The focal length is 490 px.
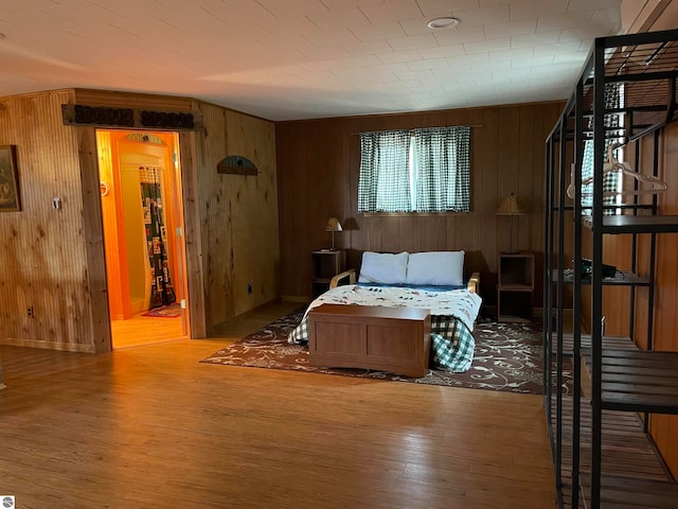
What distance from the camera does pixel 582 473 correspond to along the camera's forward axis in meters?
1.91

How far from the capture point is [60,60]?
11.6 feet

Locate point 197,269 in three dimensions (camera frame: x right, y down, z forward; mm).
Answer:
(-1462, 159, 5051)

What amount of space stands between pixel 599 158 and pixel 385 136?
16.5 feet

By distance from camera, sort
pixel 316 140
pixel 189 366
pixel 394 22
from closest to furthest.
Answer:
pixel 394 22, pixel 189 366, pixel 316 140

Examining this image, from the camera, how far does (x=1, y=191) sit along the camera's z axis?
191 inches

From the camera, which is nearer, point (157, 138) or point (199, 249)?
point (199, 249)

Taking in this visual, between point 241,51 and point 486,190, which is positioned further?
point 486,190

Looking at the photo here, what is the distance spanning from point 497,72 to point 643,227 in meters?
3.32

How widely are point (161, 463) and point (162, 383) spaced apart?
50.1 inches

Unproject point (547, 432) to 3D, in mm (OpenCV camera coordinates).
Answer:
(1258, 1072, 2953)

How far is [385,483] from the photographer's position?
2.48 m

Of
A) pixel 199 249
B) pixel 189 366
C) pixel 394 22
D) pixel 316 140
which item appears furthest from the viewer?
pixel 316 140

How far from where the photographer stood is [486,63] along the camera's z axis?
3.87 m

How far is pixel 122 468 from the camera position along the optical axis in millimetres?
2660

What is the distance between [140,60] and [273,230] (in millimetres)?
3403

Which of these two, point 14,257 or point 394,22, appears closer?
point 394,22

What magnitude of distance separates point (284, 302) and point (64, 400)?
3.44m

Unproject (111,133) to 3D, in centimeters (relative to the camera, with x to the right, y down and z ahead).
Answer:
(-274, -146, 589)

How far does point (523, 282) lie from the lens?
572 centimetres

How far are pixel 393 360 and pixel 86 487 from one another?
2.25 metres

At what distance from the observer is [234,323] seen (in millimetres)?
5699

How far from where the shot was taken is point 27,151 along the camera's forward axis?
15.5ft
